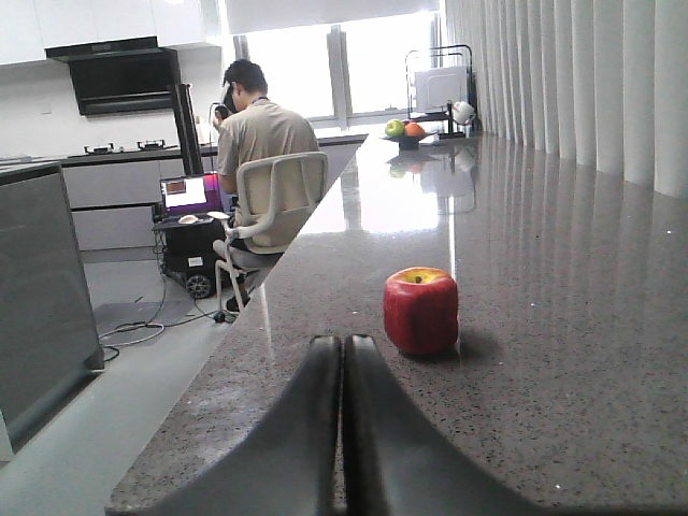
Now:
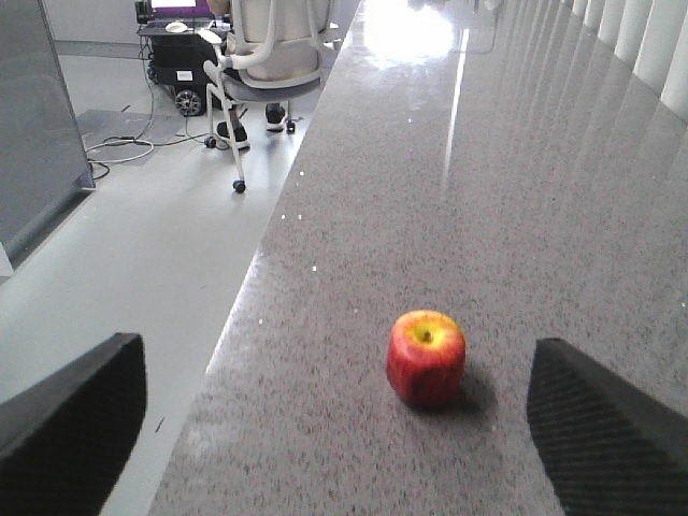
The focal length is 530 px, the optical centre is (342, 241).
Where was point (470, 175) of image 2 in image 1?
[456, 233]
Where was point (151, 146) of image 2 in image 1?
[161, 327]
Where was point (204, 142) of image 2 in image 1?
[214, 318]
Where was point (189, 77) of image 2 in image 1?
[200, 263]
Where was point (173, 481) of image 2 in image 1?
[171, 428]
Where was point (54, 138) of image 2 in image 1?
[68, 317]
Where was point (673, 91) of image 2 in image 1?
[634, 173]
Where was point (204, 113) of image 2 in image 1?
[214, 294]
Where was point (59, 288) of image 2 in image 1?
[59, 467]
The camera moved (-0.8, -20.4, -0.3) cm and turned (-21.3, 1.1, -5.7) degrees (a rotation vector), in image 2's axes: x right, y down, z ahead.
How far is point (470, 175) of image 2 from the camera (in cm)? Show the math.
In image 1: (456, 233)
Lens distortion: small
With the camera's turn undone = (456, 233) rotated by (21.3, -1.1, 5.7) degrees = (464, 38)
Parallax in y = 38 - 175 = -137 px
Pixels from centre = 38 - 241 = -203 px
Depth = (focal length * move down - pixels from centre * move ahead) / parallax = (530 * (-20.4) - (-203) * (-0.3)) / (-137) = (-10812 - 60.9) / (-137) = -10872.9 / (-137) = 79.4 cm
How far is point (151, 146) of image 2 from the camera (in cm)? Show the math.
In image 1: (161, 327)
Lens distortion: small
With the camera's turn undone = (161, 327) rotated by (21.3, -1.1, 5.7) degrees = (149, 108)
Parallax in y = 108 - 146 = -38 px
Pixels from centre = 108 - 241 = -133 px
Depth = (focal length * move down - pixels from centre * move ahead) / parallax = (530 * (-20.4) - (-133) * (-0.3)) / (-38) = (-10812 - 39.9) / (-38) = -10851.9 / (-38) = 285.6 cm
